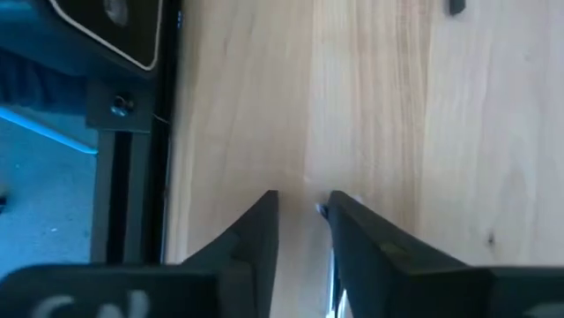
For the TCP to reach the thin brush at column 333, row 283, what translation is needed in the TCP frame?
[A] right by 9 millimeters, up by 26 millimeters, back by 11 millimeters
[B] right by 9 millimeters, down by 26 millimeters, back by 11 millimeters
B

